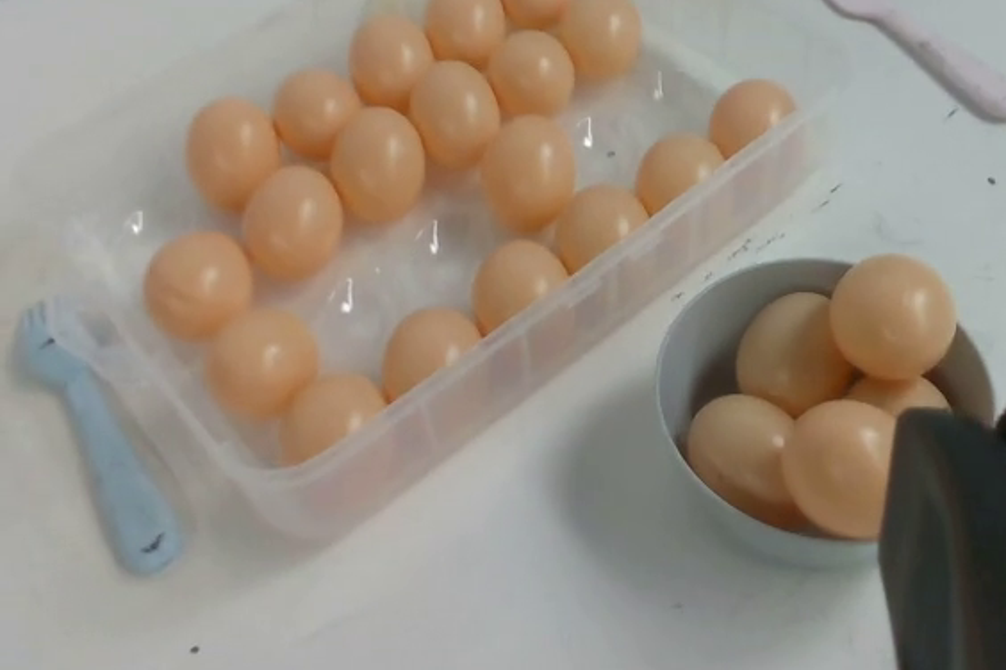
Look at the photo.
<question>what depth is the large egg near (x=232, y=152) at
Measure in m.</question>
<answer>about 0.492 meters</answer>
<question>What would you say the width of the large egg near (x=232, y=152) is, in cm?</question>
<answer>about 4.3 centimeters</answer>
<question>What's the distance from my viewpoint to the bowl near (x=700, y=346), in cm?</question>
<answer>about 42.5 centimeters</answer>
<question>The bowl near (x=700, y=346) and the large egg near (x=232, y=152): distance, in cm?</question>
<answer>about 22.9 centimeters</answer>
